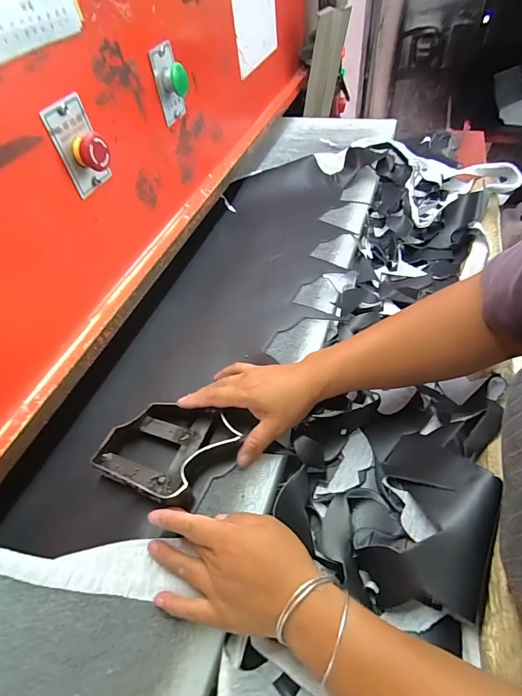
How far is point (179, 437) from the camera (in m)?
0.39
